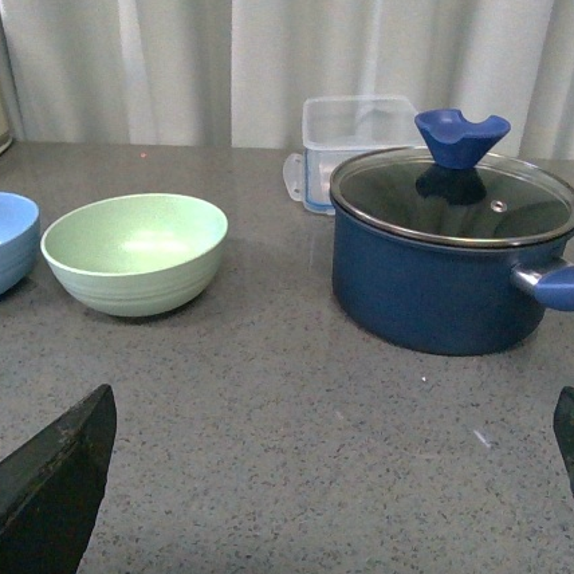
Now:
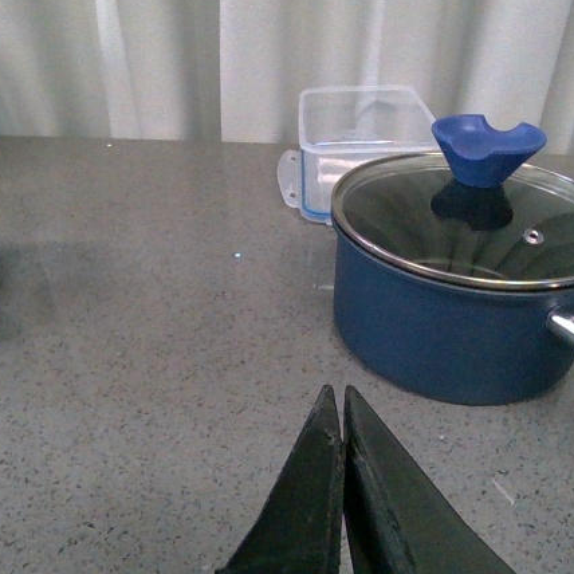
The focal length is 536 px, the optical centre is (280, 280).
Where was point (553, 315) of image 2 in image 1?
[515, 271]
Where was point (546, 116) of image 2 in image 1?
[530, 122]
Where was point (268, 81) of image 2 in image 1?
[275, 91]
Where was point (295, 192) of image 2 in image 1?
[299, 188]
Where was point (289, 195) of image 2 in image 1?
[293, 190]
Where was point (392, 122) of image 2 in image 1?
[388, 129]
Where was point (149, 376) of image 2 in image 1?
[172, 332]
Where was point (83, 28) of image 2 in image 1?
[107, 44]
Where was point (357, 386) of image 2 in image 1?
[352, 341]
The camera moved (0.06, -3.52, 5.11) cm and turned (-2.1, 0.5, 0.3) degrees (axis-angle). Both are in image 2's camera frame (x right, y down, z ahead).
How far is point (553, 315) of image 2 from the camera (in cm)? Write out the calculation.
Match in image 1: (515, 271)
Lens distortion: small
With the camera's turn undone = (515, 271) rotated by (2.1, -0.5, -0.3) degrees = (510, 250)
Parallax in y = 250 − 315 = -65 px
Pixels from centre = 250 − 280 = -30 px
Depth = (focal length × move down − pixels from centre × move ahead) ÷ parallax = (536 × (-3.52) − (-30) × 5.11) ÷ (-65) = (-1886.72 − (-153.3)) ÷ (-65) = -1733.42 ÷ (-65) = 26.7 cm
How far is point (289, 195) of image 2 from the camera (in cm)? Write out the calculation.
Match in image 1: (293, 190)
Lens distortion: small
With the camera's turn undone = (293, 190) rotated by (2.1, -0.5, -0.3) degrees = (288, 170)
Parallax in y = 170 − 195 = -25 px
Pixels from centre = 170 − 280 = -110 px
Depth = (focal length × move down − pixels from centre × move ahead) ÷ parallax = (536 × (-3.52) − (-110) × 5.11) ÷ (-25) = (-1886.72 − (-562.1)) ÷ (-25) = -1324.62 ÷ (-25) = 53.0 cm
